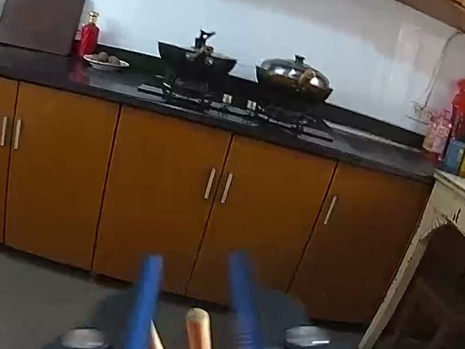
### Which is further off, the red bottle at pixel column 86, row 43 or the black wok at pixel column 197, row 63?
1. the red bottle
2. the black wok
1

